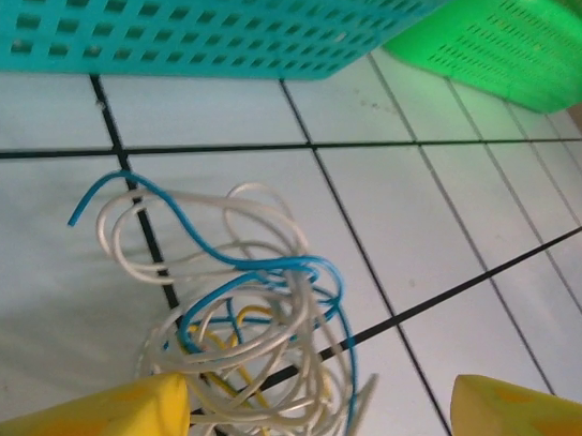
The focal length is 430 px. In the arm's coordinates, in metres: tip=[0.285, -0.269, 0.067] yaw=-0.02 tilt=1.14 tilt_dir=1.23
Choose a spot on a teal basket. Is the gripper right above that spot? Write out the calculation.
Teal basket: pixel (248, 29)
Spot straight below the gripper: (255, 417)
Gap right in the picture ≈ -0.024 m
Gap up in the picture ≈ 0.138 m
Picture right, in the arm's axes = (cos(yaw), sin(yaw)) = (cos(-0.02), sin(-0.02)) = (1.000, -0.020)
Picture up, in the arm's axes = (-sin(yaw), cos(yaw)) = (0.020, 1.000)
Move = gap right × picture right + gap up × picture up = -0.024 × (1.000, -0.020) + 0.138 × (0.020, 1.000) = (-0.021, 0.138) m
Goal = tip + move = (0.285, -0.269) + (-0.021, 0.138) = (0.264, -0.131) m
Distance to move = √((-0.021)² + 0.138²) = 0.140 m
Lined up (within 0.02 m)? 0.140 ≥ 0.02, so no
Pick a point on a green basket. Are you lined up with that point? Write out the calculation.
Green basket: pixel (548, 46)
Spot straight below the gripper: (255, 417)
Gap right in the picture ≈ 0.203 m
Gap up in the picture ≈ 0.284 m
Picture right, in the arm's axes = (cos(yaw), sin(yaw)) = (cos(-0.02), sin(-0.02)) = (1.000, -0.020)
Picture up, in the arm's axes = (-sin(yaw), cos(yaw)) = (0.020, 1.000)
Move = gap right × picture right + gap up × picture up = 0.203 × (1.000, -0.020) + 0.284 × (0.020, 1.000) = (0.209, 0.280) m
Goal = tip + move = (0.285, -0.269) + (0.209, 0.280) = (0.494, 0.011) m
Distance to move = √(0.209² + 0.280²) = 0.349 m
Lined up (within 0.02 m)? 0.349 ≥ 0.02, so no
